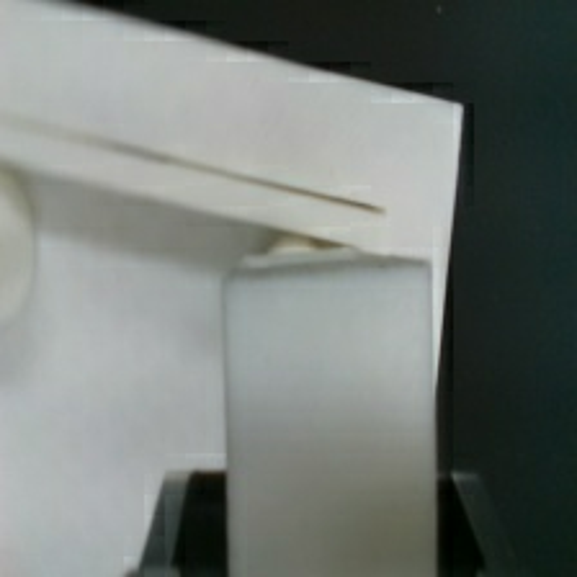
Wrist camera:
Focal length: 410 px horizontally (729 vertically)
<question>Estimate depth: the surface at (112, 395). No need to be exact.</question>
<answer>6 in.</answer>
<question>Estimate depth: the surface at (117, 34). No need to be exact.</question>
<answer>5 in.</answer>
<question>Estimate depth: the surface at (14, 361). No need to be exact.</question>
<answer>6 in.</answer>
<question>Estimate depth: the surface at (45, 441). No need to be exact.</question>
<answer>6 in.</answer>
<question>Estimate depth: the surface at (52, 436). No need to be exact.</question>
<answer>6 in.</answer>
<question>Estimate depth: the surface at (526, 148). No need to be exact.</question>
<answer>6 in.</answer>
